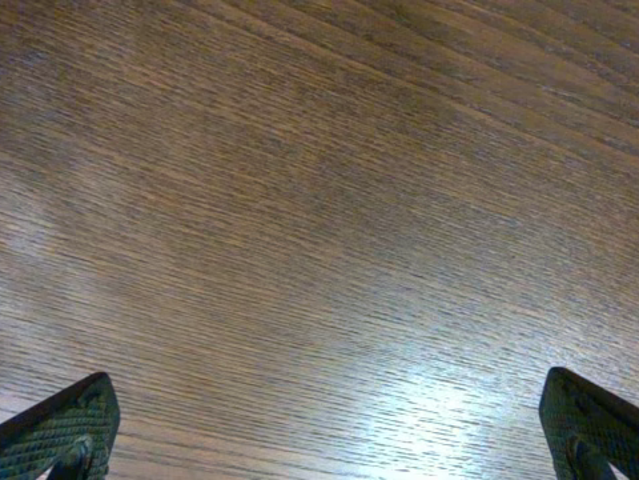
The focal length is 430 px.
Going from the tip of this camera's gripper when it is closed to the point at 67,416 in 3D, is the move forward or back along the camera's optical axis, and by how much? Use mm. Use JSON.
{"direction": "back", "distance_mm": 17}

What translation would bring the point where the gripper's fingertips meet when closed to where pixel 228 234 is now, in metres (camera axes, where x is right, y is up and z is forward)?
(-0.031, 0.036, 0.042)

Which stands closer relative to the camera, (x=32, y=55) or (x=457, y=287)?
(x=32, y=55)

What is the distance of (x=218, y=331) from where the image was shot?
14.9 centimetres

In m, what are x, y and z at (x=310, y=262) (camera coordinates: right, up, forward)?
(-0.003, -0.007, 0.140)

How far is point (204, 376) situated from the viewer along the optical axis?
15.5cm

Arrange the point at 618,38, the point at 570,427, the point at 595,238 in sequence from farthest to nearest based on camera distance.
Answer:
1. the point at 595,238
2. the point at 618,38
3. the point at 570,427

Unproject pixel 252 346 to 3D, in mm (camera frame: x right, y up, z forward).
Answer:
(-23, -37, 151)

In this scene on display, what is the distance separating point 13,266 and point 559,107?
0.576ft

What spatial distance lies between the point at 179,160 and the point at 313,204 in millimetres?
42

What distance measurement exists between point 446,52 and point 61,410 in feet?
0.403

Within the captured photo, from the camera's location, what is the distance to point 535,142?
0.418ft

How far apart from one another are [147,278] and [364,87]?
0.297ft

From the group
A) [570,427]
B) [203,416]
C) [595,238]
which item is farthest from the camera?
[203,416]

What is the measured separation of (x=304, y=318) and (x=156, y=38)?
9.5cm

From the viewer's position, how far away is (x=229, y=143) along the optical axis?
127mm

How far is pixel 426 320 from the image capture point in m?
0.148

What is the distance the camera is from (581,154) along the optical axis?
0.422ft

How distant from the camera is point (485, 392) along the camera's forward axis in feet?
0.520

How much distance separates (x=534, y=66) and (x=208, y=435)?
0.166 m

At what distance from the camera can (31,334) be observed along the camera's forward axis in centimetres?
14.9

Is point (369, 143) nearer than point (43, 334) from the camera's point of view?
Yes

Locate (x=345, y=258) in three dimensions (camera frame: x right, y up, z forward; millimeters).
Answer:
(9, -6, 140)

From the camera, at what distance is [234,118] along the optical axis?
125 mm

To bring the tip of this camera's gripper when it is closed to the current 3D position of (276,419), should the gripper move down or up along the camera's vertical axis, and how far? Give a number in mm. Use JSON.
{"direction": "down", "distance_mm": 33}

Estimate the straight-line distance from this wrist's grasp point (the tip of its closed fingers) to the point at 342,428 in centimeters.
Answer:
7.8

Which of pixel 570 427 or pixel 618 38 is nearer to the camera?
pixel 570 427
